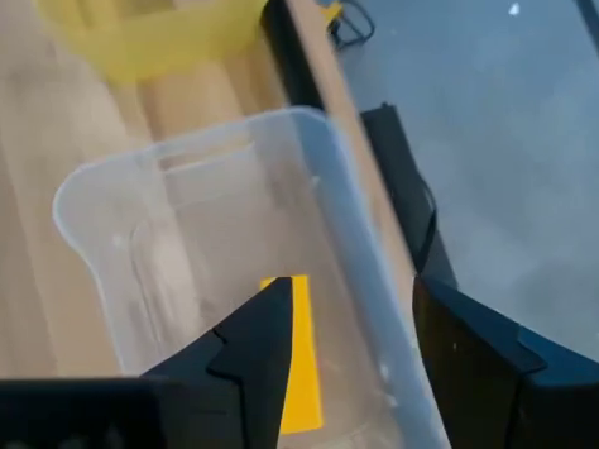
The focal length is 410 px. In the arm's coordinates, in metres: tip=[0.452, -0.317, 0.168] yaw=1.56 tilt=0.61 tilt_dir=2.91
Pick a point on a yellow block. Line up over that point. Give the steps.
Yellow block: pixel (303, 396)
Spot straight below the gripper: (294, 308)
Error right in the image ~ 0.005 m
Error up in the image ~ -0.052 m
Image right, in the arm's axes = (cos(yaw), sin(yaw)) = (cos(1.56), sin(1.56)) = (0.011, 1.000)
Image up, in the arm's axes = (-sin(yaw), cos(yaw)) = (-1.000, 0.011)
Move = error right * image right + error up * image up = 0.005 * (0.011, 1.000) + (-0.052) * (-1.000, 0.011) = (0.052, 0.004) m
New position = tip + move = (0.452, -0.317) + (0.052, 0.004) = (0.504, -0.313) m
Distance to move = sqrt(0.052**2 + 0.004**2) = 0.052 m
Already lined up (within 0.02 m)? 0.052 >= 0.02, so no
